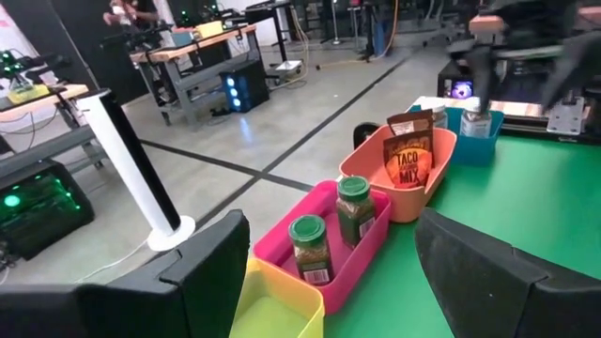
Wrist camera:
[request] Looking at the image, how far left or right of the fingertips is the dark green jar at <307, 233> in cm?
[reply] left: 0.6
[request] Are the gripper fingertips closer than 60 centimetres to the pink tray at <351, 261>? Return a boolean.
[reply] true
[request] Is the green cap at <353, 186> at a distance of less than 20 centimetres from the tips of the gripper fingers? Return a boolean.
[reply] false
[request] how much up/down does the arm need to go, in the gripper frame, to face the dark green jar at <307, 233> straight on
Report lengths in cm.
[reply] down: 13.5
[request] Please estimate how far the dark green jar at <307, 233> lies ahead of the gripper tips along its pointing axis. Report lengths in cm. Digits only.
[reply] 21.5
